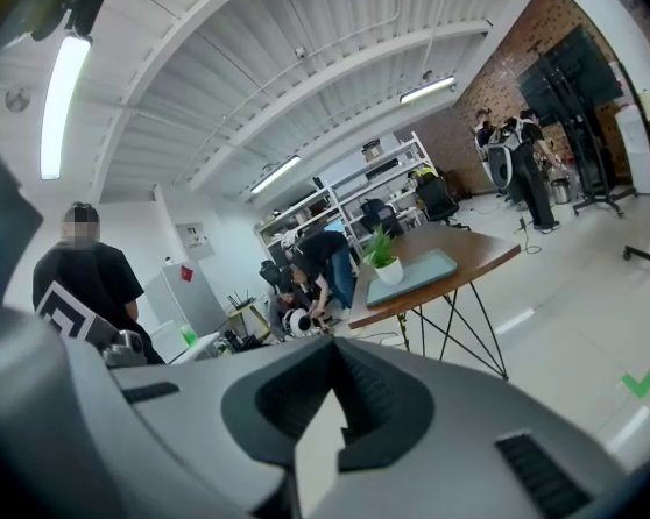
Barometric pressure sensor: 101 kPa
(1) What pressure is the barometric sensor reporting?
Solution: The barometric sensor is reporting 101 kPa.
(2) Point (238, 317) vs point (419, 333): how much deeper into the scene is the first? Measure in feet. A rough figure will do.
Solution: 4ft
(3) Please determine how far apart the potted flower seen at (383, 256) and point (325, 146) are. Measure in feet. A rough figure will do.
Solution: 11ft
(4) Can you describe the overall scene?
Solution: This is a wide-angle view of a bright indoor workspace with a curved-looking white ceiling, strip lights and a brick wall. Several people in dark clothes are spread around the room, near shelves, office chairs and a large screen on a stand. A wooden table holding a green plant and a tray stands near the middle, with grey and black gripper parts in the foreground.
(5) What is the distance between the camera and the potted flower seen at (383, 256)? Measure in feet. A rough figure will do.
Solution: 2ft
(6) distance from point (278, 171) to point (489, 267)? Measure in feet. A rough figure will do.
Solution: 11ft
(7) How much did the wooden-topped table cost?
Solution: The photo can't tell me what the table cost.
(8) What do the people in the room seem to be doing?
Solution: They seem to be working on or handling equipment in a workshop or lab, with some crouching or bending over it.
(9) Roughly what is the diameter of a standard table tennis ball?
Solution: About 40 millimetres.
